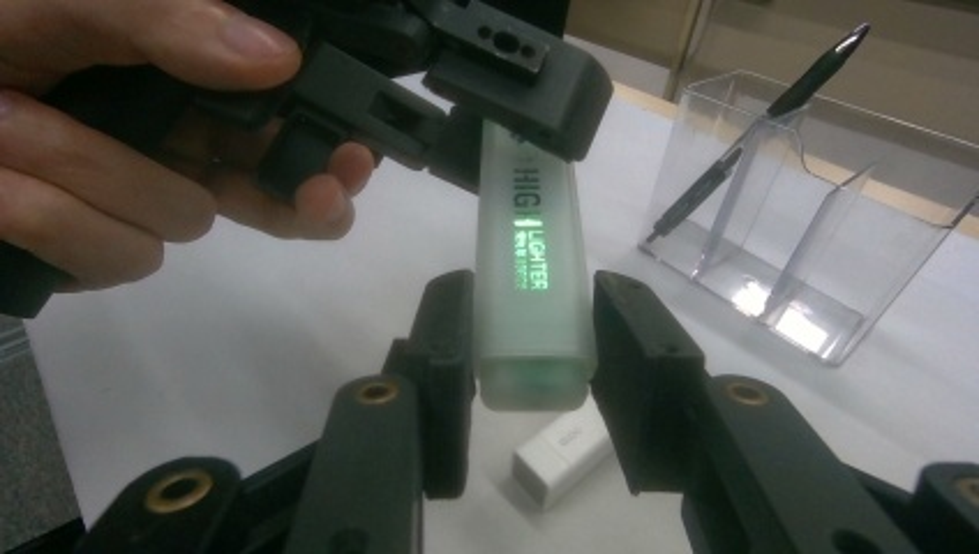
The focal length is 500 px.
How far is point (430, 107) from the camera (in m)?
0.158
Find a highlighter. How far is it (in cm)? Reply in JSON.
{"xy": [532, 303], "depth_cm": 8.4}
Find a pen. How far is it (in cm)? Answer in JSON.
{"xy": [800, 93], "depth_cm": 25.4}
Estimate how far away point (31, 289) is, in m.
0.128
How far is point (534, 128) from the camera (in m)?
0.112
